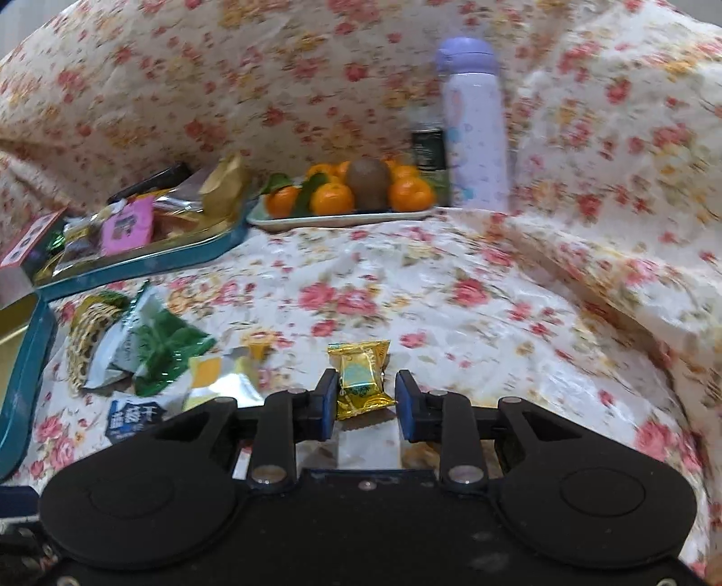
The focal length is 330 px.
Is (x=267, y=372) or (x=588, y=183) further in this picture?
(x=588, y=183)

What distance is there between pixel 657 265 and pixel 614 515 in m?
0.163

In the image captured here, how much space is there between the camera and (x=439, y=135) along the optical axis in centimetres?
33.3

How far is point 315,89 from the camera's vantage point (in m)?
0.335

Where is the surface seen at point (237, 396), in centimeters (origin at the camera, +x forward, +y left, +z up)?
(15.1, 6.5, -5.0)

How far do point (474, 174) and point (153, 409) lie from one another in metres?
0.319

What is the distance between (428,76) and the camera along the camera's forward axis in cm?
32.3

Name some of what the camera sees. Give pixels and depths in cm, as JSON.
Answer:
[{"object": "floral cloth", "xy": [451, 288], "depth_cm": 23.2}, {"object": "gold candy", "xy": [363, 380], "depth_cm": 13.6}]

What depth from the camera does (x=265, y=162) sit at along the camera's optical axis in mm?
411

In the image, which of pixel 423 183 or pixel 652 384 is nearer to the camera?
pixel 652 384

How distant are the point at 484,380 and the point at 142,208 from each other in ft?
1.193

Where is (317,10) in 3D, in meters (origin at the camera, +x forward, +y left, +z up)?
(0.262, 0.056, 0.306)

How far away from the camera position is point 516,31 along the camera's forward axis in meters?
0.263

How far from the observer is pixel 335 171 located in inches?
15.19

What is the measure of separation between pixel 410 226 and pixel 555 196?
0.140 m

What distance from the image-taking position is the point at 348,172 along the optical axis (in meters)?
0.328

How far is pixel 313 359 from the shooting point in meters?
0.190

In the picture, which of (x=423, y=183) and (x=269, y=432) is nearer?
(x=269, y=432)
